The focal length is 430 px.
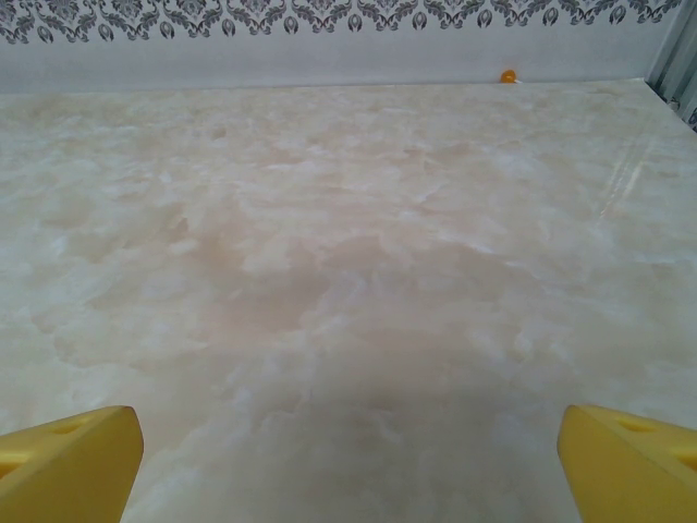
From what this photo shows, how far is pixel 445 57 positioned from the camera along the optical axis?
0.416 meters

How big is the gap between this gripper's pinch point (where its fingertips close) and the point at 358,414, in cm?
9.2

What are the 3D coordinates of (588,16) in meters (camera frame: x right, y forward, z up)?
(0.220, 0.388, 0.228)

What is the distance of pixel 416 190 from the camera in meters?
0.286

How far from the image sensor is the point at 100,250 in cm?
25.7

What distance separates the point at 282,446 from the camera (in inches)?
6.83

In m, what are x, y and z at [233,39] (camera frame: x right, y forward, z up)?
(-0.111, 0.408, 0.217)

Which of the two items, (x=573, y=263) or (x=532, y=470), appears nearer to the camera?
(x=532, y=470)

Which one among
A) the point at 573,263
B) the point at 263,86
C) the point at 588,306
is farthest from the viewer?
the point at 263,86

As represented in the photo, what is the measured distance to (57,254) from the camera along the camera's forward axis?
256 mm

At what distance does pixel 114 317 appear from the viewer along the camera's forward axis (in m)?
0.221

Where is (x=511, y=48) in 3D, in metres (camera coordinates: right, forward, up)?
(0.157, 0.409, 0.210)

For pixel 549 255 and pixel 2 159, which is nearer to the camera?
pixel 549 255

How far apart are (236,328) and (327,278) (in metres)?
0.055

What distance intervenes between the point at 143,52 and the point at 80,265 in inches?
10.72

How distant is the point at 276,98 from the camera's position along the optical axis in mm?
385

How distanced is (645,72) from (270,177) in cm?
39.1

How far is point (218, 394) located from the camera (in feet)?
0.623

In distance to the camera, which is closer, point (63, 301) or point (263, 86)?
point (63, 301)

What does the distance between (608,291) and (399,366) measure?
11.9cm

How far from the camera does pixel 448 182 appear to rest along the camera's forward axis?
29.0cm

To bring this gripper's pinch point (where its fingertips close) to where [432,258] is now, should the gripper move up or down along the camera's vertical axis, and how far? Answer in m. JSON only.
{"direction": "up", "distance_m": 0.039}

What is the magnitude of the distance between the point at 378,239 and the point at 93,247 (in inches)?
6.83

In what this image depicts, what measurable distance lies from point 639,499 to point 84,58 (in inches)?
20.84

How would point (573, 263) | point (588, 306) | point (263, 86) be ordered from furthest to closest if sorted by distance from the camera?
1. point (263, 86)
2. point (573, 263)
3. point (588, 306)

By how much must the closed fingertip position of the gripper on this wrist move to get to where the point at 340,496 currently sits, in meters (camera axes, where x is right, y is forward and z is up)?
(-0.004, 0.066, -0.051)

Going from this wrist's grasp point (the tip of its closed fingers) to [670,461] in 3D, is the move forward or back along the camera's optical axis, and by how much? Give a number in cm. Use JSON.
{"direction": "back", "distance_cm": 2.6}
